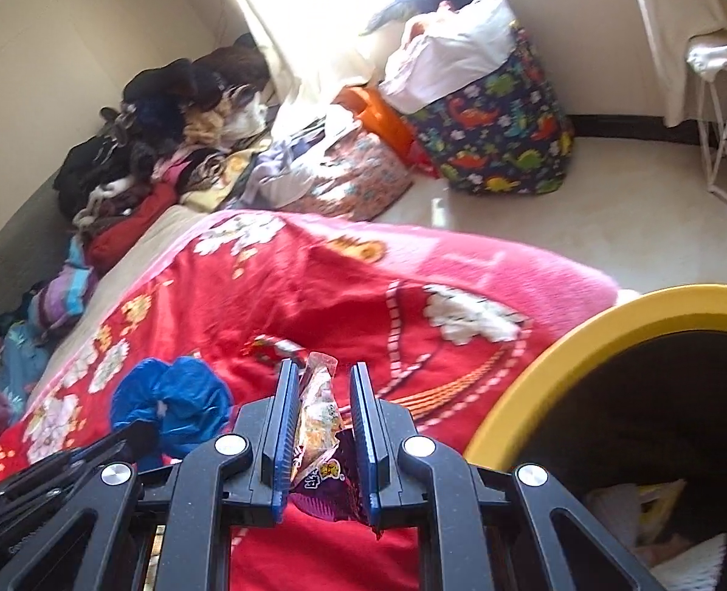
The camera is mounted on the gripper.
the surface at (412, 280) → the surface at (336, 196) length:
1.14 m.
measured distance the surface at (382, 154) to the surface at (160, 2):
2.14 m.
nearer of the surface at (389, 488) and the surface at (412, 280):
The surface at (389, 488).
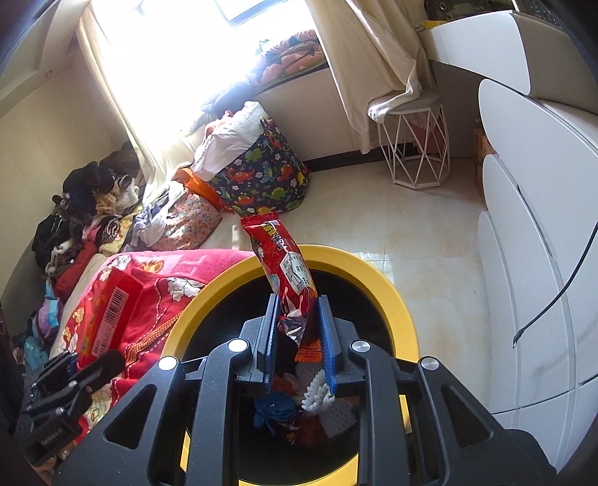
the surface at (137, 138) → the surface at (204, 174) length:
0.91 m.
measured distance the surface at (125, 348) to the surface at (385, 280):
0.40 m.
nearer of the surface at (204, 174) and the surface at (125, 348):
The surface at (125, 348).
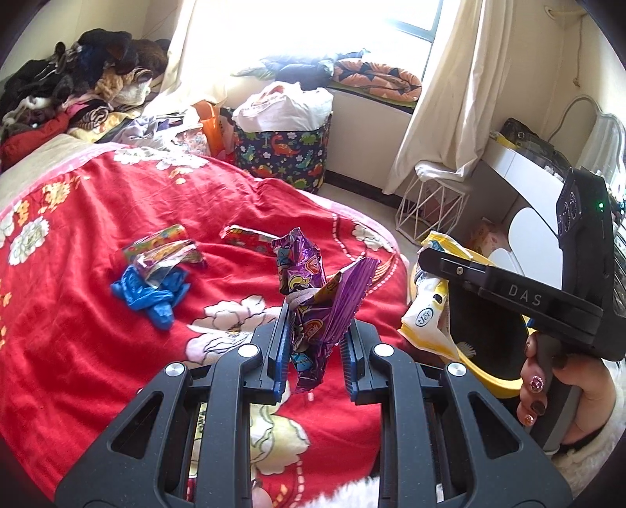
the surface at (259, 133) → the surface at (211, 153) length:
0.57 m.
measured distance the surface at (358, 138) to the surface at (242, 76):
0.93 m.
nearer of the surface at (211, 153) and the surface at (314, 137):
The surface at (314, 137).
